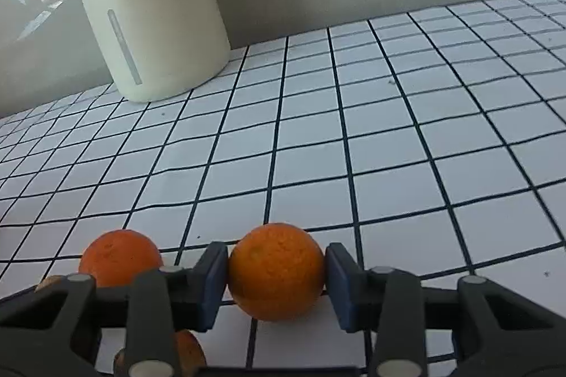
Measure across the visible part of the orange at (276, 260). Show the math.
True size ~ 3.2 cm
Opposite edges: (276, 223), (276, 320)
Size in the image = 320 - 223 = 97 px
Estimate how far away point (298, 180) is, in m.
0.248
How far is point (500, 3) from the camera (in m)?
0.415
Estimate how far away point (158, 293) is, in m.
0.082
